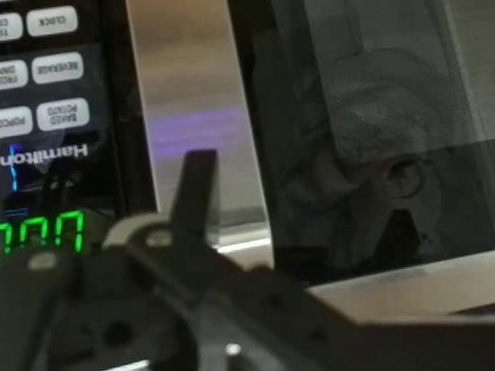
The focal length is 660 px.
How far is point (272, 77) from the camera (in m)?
0.230
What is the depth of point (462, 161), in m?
0.231
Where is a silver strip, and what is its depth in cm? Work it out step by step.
Position in the image: (191, 86)
Edge pixels: (133, 34), (228, 16)
Apparent size = √((228 - 133)² + (34 - 16)²) = 97 px
Real size ≈ 2.9 cm
Distance from the camera = focal length × real size / apparent size = 660 × 2.9 / 97 = 19.7 cm
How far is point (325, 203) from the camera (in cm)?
21.9
